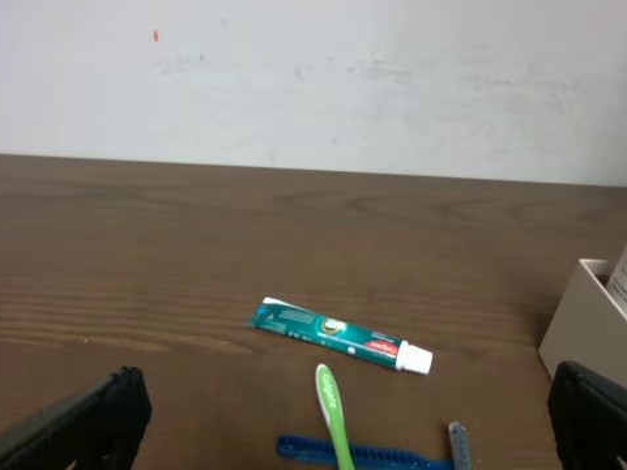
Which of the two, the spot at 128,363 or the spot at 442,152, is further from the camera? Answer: the spot at 442,152
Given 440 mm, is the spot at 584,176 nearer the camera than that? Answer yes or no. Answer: no
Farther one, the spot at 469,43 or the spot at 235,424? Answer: the spot at 469,43
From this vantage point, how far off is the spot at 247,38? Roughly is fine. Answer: ~528 mm
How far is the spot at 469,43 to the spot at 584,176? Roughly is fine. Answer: ~278 mm
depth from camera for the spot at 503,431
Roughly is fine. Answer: ~269 mm
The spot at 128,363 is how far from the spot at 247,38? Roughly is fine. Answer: ~403 mm
